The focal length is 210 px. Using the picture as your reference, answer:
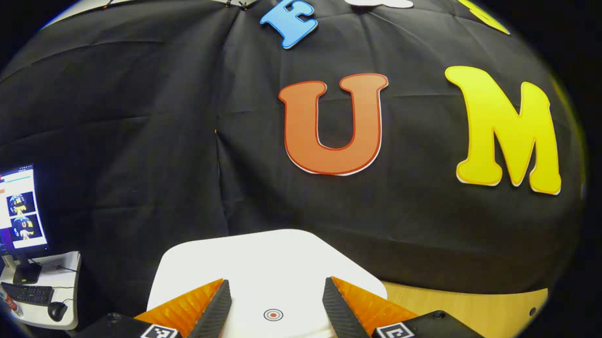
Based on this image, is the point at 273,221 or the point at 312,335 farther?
the point at 273,221

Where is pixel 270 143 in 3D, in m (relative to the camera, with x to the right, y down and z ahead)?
(-0.092, -0.091, 0.629)

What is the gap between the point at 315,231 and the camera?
1.813 ft

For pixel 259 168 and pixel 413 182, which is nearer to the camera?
pixel 413 182

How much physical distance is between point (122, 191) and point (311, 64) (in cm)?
77.5

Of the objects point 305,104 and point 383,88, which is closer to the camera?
point 383,88

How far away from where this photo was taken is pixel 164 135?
60.8 centimetres

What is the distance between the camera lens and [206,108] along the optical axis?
696 millimetres

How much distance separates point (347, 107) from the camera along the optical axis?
0.492 m

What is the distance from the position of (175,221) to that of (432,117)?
2.822 ft

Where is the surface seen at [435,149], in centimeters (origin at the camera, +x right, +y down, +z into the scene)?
(28.8, -5.9, 37.9)

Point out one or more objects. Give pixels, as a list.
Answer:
- bin lid [264, 270]

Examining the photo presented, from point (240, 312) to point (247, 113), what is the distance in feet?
2.205

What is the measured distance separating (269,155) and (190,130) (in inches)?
12.51

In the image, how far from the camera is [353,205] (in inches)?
19.33

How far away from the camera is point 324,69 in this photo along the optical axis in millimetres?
525

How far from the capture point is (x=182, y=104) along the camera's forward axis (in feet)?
2.093

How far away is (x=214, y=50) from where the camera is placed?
0.686 m
